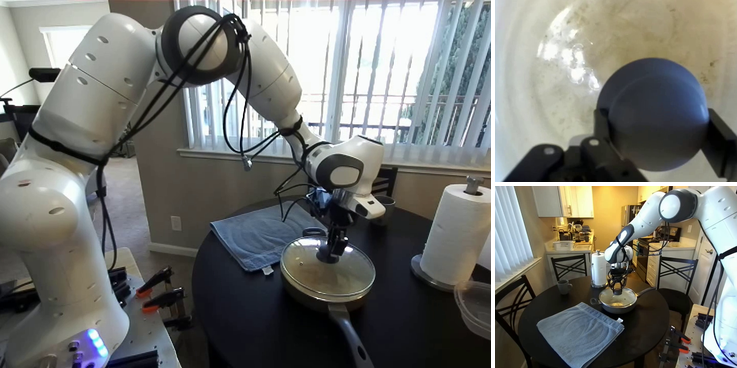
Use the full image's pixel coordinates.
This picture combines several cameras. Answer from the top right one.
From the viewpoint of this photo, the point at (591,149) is 12 cm away.
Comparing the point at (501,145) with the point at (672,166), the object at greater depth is the point at (501,145).
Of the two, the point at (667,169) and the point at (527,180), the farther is the point at (667,169).
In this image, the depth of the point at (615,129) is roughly 15 cm.
